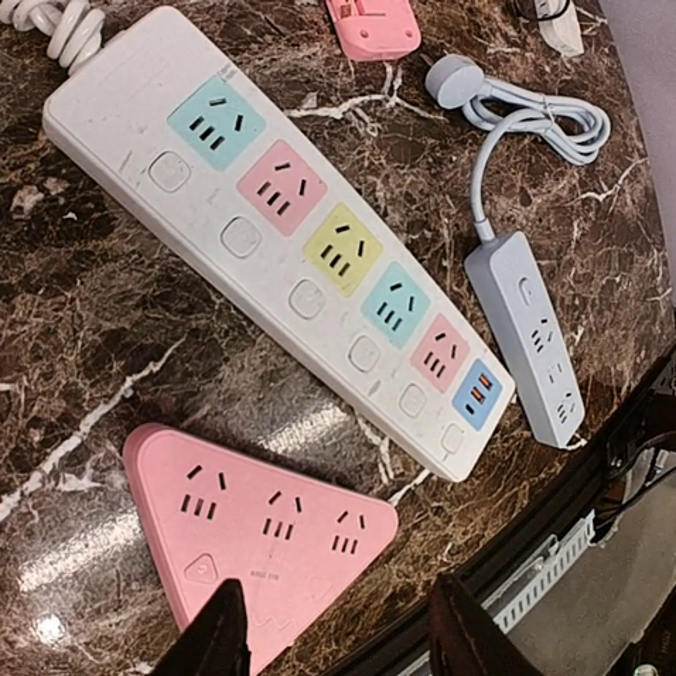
<question>Would a small leftward shift of the gripper, as seen by the wrist camera, take it away from or toward the white power strip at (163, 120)?</question>
<answer>toward</answer>
<question>After spinning the image half a turn, is the white power strip on the right-hand side?</question>
<answer>yes</answer>
